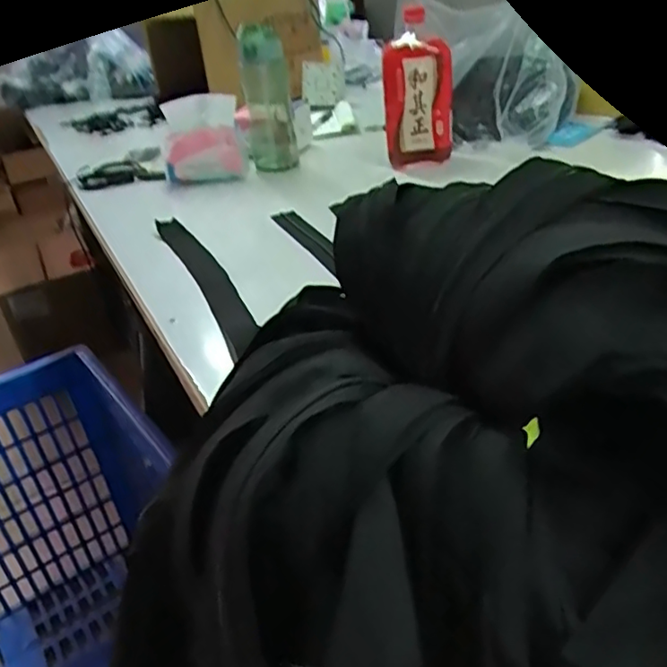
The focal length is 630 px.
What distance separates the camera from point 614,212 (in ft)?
1.00

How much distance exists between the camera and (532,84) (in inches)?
33.78

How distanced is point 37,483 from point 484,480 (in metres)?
1.19

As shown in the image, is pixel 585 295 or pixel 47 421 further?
pixel 47 421

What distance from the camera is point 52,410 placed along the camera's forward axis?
1161mm

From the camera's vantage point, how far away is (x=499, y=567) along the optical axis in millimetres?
223

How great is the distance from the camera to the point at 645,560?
0.29 m

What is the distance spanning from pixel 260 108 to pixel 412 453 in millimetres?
853

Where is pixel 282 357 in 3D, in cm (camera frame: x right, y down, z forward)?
(-2.6, 1.2, 32.1)

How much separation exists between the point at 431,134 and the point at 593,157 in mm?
269

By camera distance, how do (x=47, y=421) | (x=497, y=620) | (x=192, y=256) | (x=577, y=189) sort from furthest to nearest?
(x=47, y=421), (x=192, y=256), (x=577, y=189), (x=497, y=620)

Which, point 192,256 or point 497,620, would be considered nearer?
point 497,620

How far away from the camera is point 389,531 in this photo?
23.3cm

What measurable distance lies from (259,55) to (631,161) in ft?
1.93

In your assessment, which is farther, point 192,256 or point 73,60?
point 73,60

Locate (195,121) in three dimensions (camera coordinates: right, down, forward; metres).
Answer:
(-0.207, -0.319, 0.947)

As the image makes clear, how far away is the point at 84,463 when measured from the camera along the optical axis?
125.2cm

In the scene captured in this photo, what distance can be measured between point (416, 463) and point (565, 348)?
72 millimetres

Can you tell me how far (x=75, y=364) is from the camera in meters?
1.14

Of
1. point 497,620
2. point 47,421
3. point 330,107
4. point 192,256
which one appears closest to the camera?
point 497,620

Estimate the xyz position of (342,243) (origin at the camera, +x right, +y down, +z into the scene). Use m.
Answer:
(0.005, -0.047, 0.328)

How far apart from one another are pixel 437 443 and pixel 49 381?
104.1cm

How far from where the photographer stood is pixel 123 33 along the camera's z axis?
1859 mm
